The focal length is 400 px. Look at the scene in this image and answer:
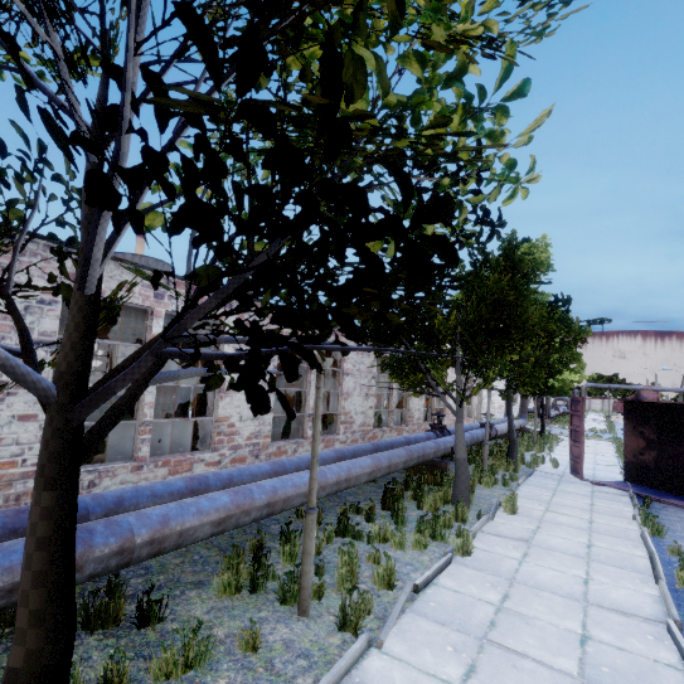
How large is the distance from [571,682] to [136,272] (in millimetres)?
6264

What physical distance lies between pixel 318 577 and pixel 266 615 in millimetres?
1261

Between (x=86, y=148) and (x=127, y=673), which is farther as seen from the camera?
(x=127, y=673)

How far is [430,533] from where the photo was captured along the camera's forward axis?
8.12 metres

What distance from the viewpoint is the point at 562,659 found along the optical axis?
4.76 metres

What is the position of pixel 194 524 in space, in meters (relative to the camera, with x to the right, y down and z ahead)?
(-1.90, 2.35, 5.08)

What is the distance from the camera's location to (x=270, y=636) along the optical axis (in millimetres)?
4658

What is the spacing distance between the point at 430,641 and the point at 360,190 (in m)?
5.46

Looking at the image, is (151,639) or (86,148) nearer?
(86,148)

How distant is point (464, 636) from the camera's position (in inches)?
198

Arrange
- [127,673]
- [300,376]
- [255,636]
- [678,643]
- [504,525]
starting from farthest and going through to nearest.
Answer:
1. [300,376]
2. [504,525]
3. [678,643]
4. [255,636]
5. [127,673]

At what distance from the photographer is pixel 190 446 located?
15.4 metres

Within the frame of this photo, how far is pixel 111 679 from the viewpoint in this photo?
362cm

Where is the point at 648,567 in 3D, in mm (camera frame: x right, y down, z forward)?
(5672, 4195, 7714)

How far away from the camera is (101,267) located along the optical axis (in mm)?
2652

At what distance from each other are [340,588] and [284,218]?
5848 mm

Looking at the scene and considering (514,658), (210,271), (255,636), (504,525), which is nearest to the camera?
(210,271)

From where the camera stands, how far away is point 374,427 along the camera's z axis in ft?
59.6

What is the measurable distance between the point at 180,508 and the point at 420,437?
11021 mm

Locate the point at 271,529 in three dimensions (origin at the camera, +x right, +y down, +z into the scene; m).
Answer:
(-1.42, 3.74, 7.95)

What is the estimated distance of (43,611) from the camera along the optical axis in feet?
7.27

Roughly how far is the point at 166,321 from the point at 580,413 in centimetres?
1525

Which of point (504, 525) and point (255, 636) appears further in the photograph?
point (504, 525)
